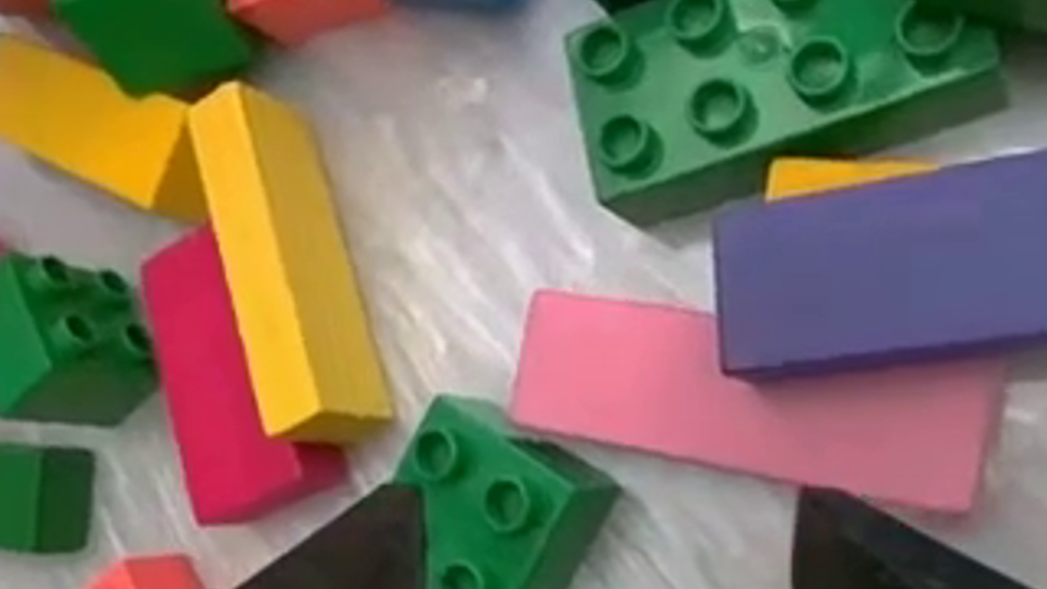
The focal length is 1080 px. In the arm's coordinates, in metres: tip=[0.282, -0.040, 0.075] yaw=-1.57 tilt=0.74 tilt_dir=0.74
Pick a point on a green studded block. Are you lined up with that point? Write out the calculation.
Green studded block: at (495, 561)
Spot straight below the gripper: (826, 535)
Error right in the image: about -0.050 m
Error up in the image: about -0.005 m
Image right, in the arm's axes = (cos(yaw), sin(yaw)) = (cos(-1.57), sin(-1.57)) = (0.001, -1.000)
Image up, in the arm's axes = (-sin(yaw), cos(yaw)) = (1.000, 0.001)
Move = error right * image right + error up * image up = -0.050 * (0.001, -1.000) + (-0.005) * (1.000, 0.001) = (-0.005, 0.050) m
New position = tip + move = (0.282, -0.040) + (-0.005, 0.050) = (0.277, 0.010) m
Length of the move = sqrt((-0.005)^2 + 0.050^2) = 0.050 m
Lined up (within 0.02 m)? 0.050 >= 0.02, so no
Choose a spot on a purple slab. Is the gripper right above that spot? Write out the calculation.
Purple slab: at (1045, 240)
Spot straight below the gripper: (826, 535)
Error right in the image: about 0.037 m
Error up in the image: about 0.037 m
Image right, in the arm's axes = (cos(yaw), sin(yaw)) = (cos(-1.57), sin(-1.57)) = (0.001, -1.000)
Image up, in the arm's axes = (-sin(yaw), cos(yaw)) = (1.000, 0.001)
Move = error right * image right + error up * image up = 0.037 * (0.001, -1.000) + 0.037 * (1.000, 0.001) = (0.037, -0.037) m
New position = tip + move = (0.282, -0.040) + (0.037, -0.037) = (0.319, -0.077) m
Length of the move = sqrt(0.037^2 + (-0.037)^2) = 0.052 m
Lined up (within 0.02 m)? 0.052 >= 0.02, so no
